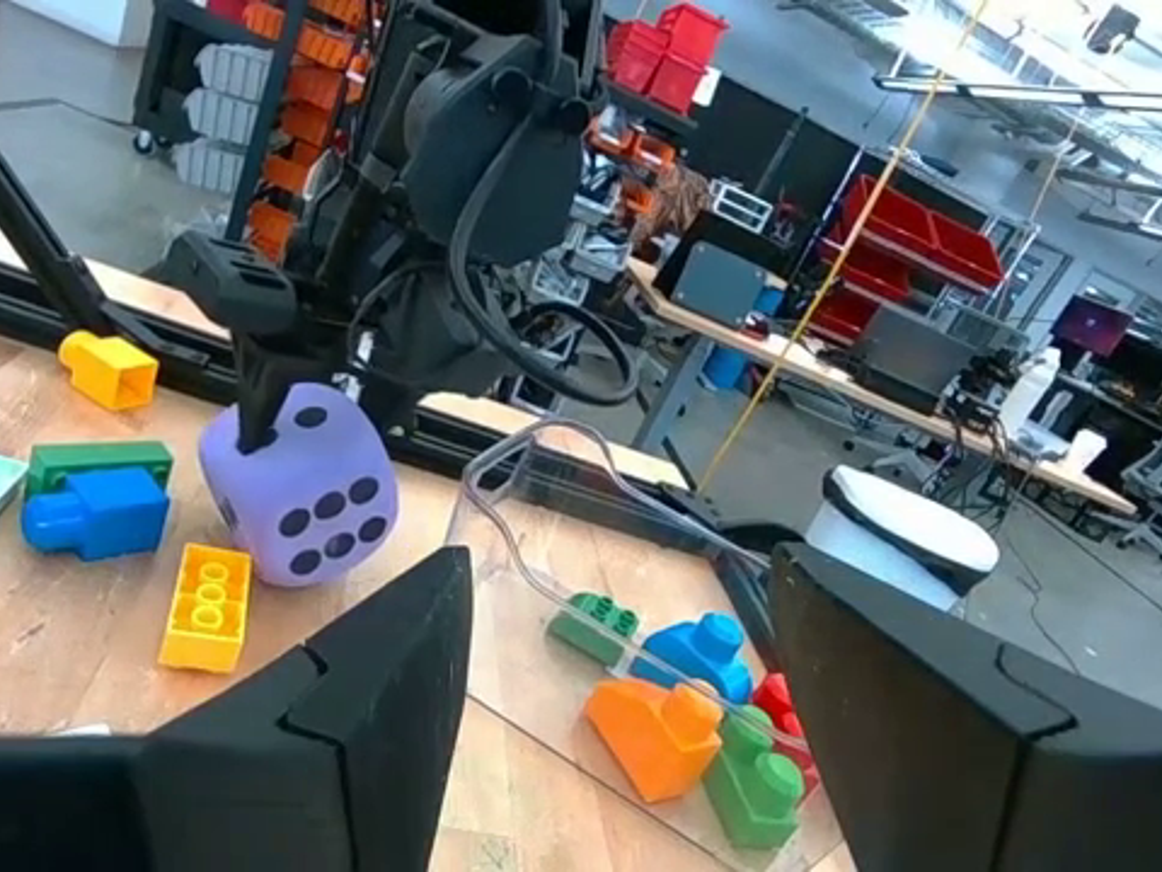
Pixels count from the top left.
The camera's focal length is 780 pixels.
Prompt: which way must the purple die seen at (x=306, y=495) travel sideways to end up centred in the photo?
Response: right

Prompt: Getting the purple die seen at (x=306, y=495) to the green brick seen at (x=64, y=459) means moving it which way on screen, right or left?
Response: left

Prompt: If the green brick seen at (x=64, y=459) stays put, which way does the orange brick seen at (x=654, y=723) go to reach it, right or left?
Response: left

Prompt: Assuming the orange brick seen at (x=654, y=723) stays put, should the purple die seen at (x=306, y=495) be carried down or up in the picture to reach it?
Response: down

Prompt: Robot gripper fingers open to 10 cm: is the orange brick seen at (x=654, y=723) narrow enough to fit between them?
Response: yes

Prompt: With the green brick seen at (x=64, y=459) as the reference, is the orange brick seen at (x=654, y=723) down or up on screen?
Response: down

